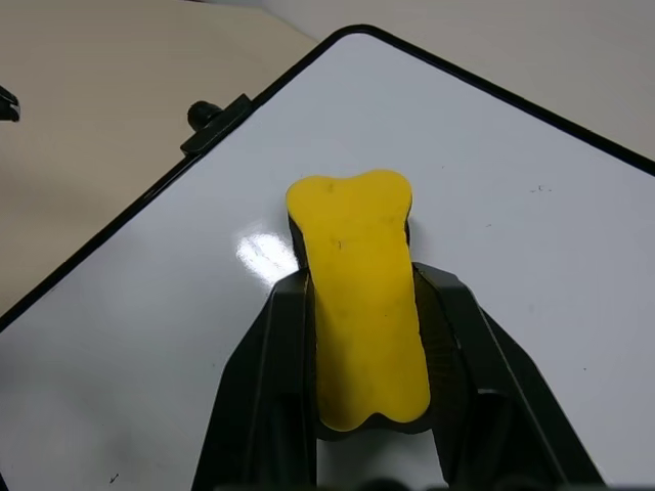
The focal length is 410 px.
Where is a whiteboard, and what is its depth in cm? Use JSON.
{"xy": [539, 220], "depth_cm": 11.7}
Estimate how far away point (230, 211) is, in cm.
12.7
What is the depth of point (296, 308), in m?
0.08
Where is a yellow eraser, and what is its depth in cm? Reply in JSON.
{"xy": [372, 370], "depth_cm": 8.9}
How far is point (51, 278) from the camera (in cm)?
12.1
